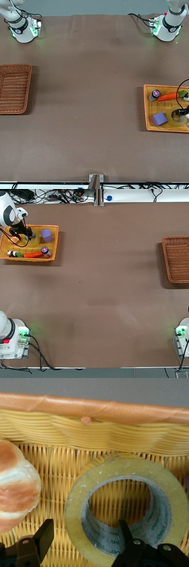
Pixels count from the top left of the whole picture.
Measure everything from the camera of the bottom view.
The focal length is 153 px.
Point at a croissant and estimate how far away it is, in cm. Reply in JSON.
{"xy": [2, 484], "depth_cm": 13.0}
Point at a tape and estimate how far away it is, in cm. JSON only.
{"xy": [174, 496], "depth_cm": 13.2}
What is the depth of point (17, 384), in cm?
15.8
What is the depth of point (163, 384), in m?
0.16
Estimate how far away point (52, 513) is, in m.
0.19
